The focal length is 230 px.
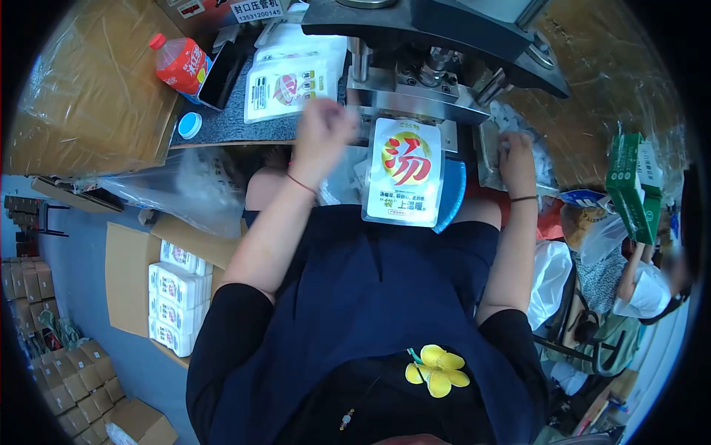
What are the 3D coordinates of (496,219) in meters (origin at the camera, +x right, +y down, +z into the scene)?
(0.397, -0.009, 0.531)

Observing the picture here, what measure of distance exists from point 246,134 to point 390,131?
27.1cm

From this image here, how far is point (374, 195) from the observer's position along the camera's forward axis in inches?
13.86

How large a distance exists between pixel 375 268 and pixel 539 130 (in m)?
0.401

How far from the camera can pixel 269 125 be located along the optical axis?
1.291 feet

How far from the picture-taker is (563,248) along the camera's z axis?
0.633 metres

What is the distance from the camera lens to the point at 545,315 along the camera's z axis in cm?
67.7

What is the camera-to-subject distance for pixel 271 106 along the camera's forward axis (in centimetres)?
38.5

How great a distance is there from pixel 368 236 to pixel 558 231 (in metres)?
0.698

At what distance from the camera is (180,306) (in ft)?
2.344

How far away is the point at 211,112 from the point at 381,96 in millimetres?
357

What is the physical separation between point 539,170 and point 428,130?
272mm

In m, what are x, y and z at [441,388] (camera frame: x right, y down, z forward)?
(0.096, 0.173, 0.180)

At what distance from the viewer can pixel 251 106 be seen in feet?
1.245

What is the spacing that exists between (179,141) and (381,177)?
454 mm

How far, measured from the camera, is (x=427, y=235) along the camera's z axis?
48.2 centimetres

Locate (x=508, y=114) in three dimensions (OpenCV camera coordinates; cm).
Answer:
(33.6, -22.8, 35.8)

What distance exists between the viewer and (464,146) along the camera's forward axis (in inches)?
16.79
